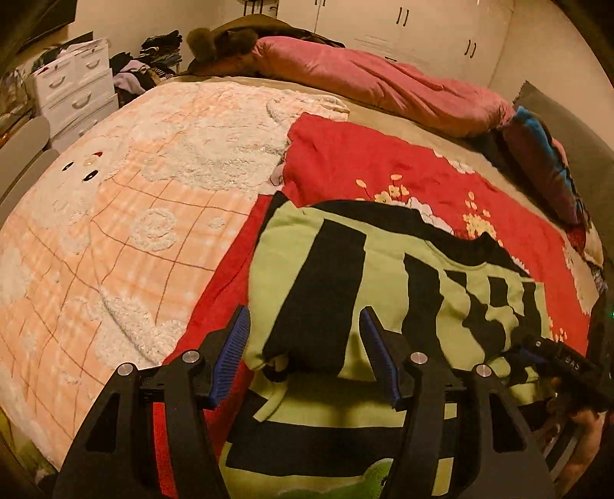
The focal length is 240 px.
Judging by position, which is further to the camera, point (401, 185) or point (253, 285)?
point (401, 185)

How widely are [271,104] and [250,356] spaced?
1.733 ft

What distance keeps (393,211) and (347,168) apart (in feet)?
0.324

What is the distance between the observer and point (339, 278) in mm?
168

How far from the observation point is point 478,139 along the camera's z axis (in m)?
0.625

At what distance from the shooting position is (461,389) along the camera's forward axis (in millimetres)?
58

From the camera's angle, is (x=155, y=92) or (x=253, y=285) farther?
(x=155, y=92)

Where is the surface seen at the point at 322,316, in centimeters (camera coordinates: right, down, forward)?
(1.1, 4.0, 14.4)

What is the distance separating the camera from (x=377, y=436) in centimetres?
12.9

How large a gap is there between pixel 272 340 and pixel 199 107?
553mm

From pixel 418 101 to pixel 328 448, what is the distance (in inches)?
31.74

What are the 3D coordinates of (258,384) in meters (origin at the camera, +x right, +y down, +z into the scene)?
(-0.032, 0.091, 0.143)

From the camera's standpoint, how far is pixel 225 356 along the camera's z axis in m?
0.080

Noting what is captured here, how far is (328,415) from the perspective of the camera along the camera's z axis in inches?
5.35

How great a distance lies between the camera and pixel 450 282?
0.203 metres

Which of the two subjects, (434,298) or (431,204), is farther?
(431,204)

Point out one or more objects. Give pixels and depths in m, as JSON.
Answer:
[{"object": "pink duvet", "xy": [384, 88], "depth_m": 0.556}, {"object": "peach quilt", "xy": [115, 215], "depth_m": 0.230}, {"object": "red floral blanket", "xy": [345, 161], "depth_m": 0.331}, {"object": "striped sweater", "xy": [384, 276], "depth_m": 0.180}]

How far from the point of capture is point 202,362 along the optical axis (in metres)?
0.072
